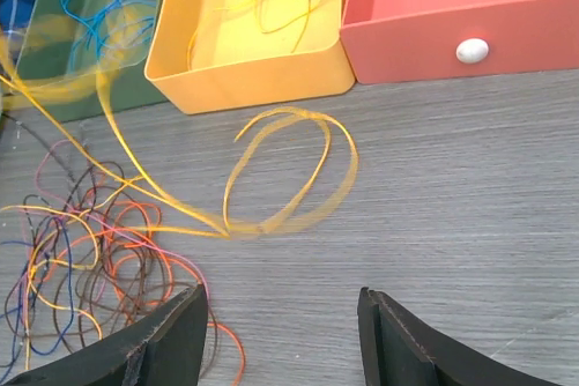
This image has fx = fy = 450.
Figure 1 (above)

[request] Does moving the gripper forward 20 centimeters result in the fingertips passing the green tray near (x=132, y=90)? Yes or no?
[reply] No.
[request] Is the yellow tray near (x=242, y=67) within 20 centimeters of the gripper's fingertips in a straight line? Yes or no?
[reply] No.
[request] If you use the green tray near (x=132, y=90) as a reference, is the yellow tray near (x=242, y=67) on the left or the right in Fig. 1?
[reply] right
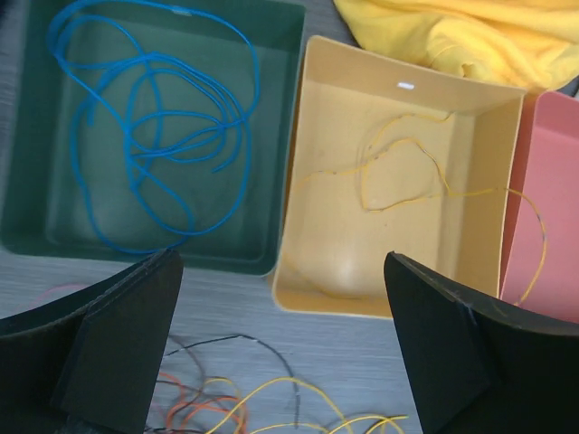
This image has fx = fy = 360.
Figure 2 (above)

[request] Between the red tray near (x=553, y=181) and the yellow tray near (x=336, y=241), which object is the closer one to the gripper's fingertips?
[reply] yellow tray
